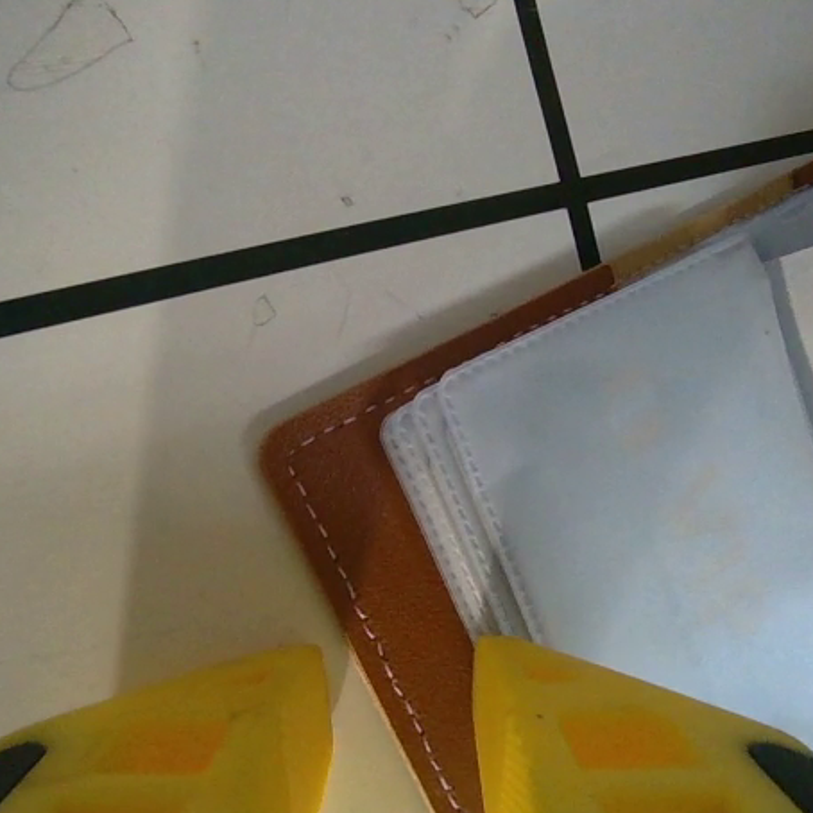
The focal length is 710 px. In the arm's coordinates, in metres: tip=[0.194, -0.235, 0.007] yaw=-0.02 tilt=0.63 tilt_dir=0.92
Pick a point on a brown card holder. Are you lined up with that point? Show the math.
Brown card holder: at (326, 470)
Where the gripper would land if lowered straight down: (392, 668)
Error right in the image ≈ -0.010 m
Error up in the image ≈ 0.027 m
Image right, in the arm's axes = (cos(yaw), sin(yaw)) = (cos(-0.02), sin(-0.02)) = (1.000, -0.020)
Image up, in the arm's axes = (-sin(yaw), cos(yaw)) = (0.020, 1.000)
Move = error right · image right + error up · image up = -0.010 · (1.000, -0.020) + 0.027 · (0.020, 1.000) = (-0.009, 0.027) m
New position = tip + move = (0.194, -0.235) + (-0.009, 0.027) = (0.185, -0.208) m
Length of the move = √((-0.009)² + 0.027²) = 0.028 m
Lined up (within 0.02 m)? 0.028 ≥ 0.02, so no
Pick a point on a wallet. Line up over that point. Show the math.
Wallet: at (697, 380)
Where the gripper would land if lowered straight down: (392, 668)
Error right in the image ≈ 0.040 m
Error up in the image ≈ 0.039 m
Image right, in the arm's axes = (cos(yaw), sin(yaw)) = (cos(-0.02), sin(-0.02)) = (1.000, -0.020)
Image up, in the arm's axes = (-sin(yaw), cos(yaw)) = (0.020, 1.000)
Move = error right · image right + error up · image up = 0.040 · (1.000, -0.020) + 0.039 · (0.020, 1.000) = (0.041, 0.038) m
New position = tip + move = (0.194, -0.235) + (0.041, 0.038) = (0.235, -0.197) m
Length of the move = √(0.041² + 0.038²) = 0.056 m
Lined up before the move (within 0.02 m)? 0.056 ≥ 0.02, so no
